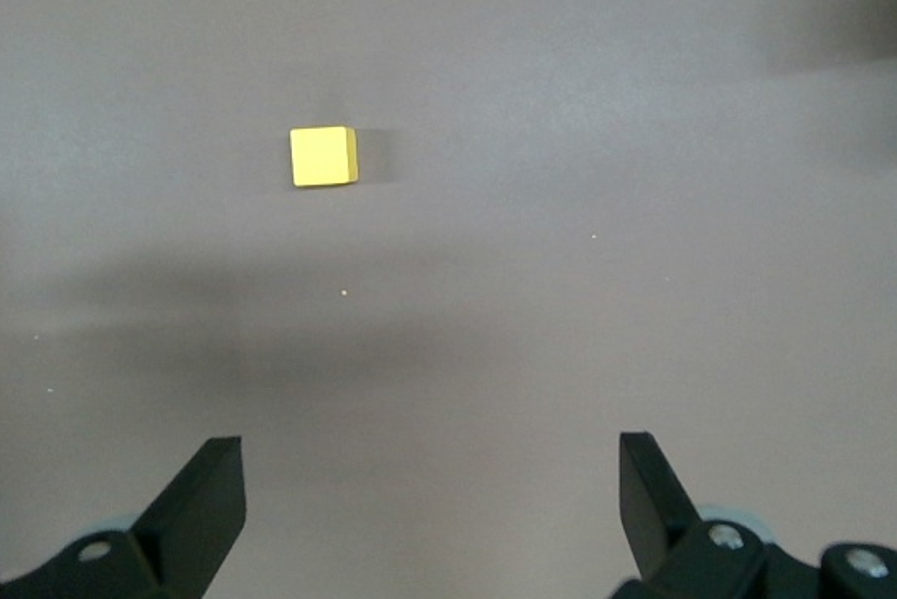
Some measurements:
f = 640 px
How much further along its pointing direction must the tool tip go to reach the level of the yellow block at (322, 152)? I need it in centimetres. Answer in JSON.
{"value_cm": 40.7}
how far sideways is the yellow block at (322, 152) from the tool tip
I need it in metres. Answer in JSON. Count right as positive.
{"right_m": -0.118}
